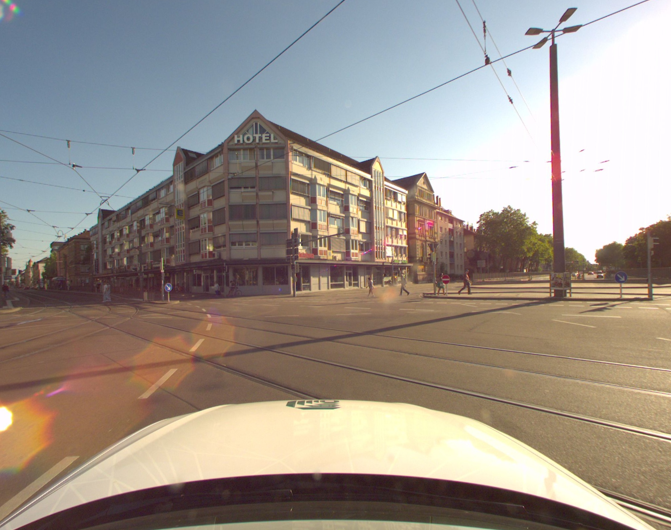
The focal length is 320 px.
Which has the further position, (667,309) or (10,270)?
(10,270)

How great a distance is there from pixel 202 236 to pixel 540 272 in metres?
40.1

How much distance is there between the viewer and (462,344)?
7.61 m

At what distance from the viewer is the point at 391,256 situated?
53.3 m

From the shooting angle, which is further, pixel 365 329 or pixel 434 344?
pixel 365 329

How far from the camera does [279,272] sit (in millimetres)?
43015

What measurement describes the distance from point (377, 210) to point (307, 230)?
52.5ft

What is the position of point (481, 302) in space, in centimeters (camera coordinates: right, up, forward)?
(737, -192, 1721)

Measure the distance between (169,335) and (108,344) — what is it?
1.63 metres

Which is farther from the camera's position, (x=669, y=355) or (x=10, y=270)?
(x=10, y=270)

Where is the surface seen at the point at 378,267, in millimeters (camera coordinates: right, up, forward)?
(6592, -448, 51413)

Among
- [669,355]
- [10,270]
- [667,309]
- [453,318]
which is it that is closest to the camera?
[669,355]

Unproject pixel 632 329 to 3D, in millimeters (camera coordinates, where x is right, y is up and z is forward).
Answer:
(7607, -1649, 8975)

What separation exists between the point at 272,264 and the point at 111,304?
15358 mm

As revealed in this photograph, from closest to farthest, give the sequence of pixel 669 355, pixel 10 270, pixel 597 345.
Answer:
pixel 669 355, pixel 597 345, pixel 10 270

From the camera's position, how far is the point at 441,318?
38.4 feet

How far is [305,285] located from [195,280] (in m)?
15.5

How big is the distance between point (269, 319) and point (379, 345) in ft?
20.6

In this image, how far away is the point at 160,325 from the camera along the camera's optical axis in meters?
11.2

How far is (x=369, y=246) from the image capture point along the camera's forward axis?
159ft

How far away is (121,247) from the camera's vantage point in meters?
63.5

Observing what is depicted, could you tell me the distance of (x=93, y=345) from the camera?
7.71 meters

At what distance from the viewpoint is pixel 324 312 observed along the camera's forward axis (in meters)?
14.5
